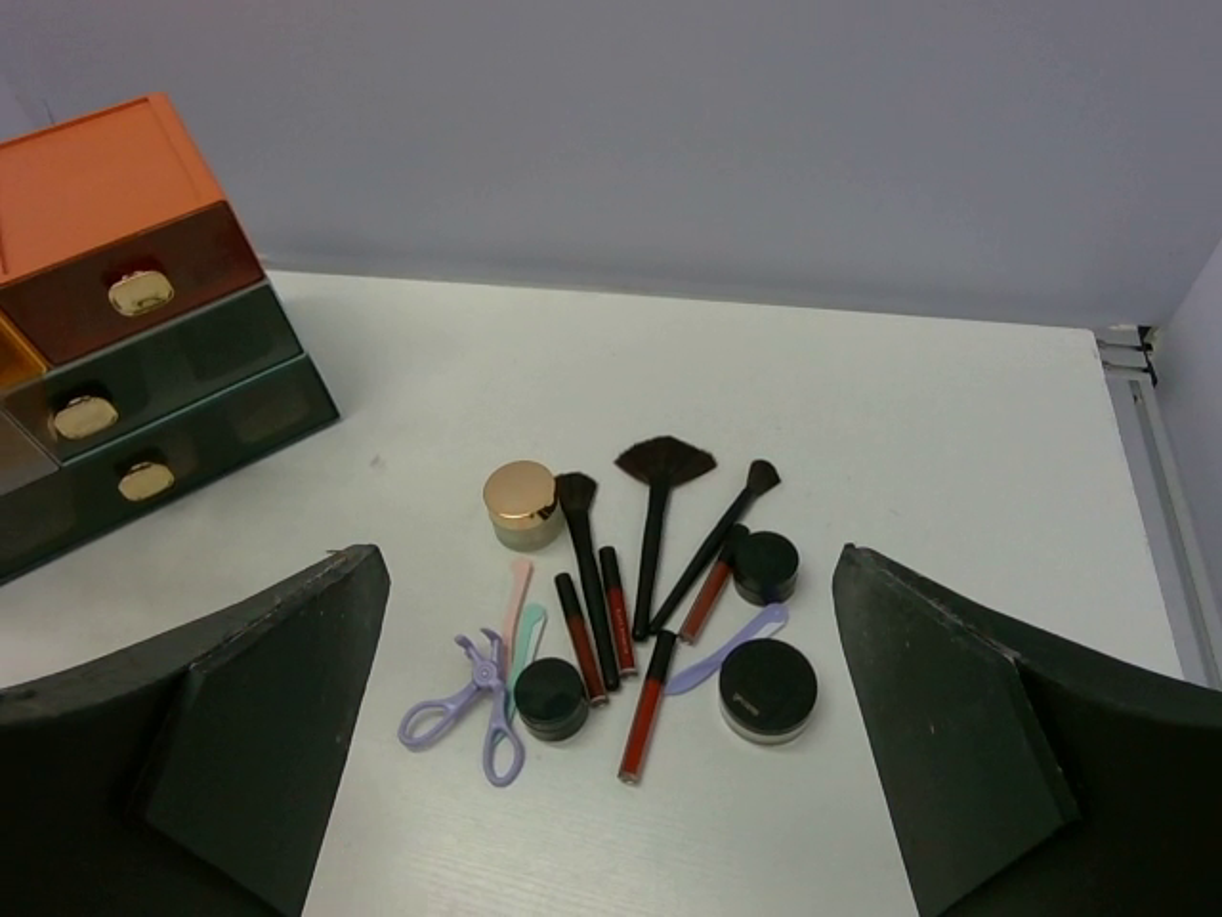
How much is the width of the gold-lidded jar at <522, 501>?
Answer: 5.3 cm
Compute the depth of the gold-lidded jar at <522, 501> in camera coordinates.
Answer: 56.5 cm
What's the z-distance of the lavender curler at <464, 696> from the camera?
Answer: 50.3 cm
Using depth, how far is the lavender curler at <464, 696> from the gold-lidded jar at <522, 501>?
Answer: 14.5 cm
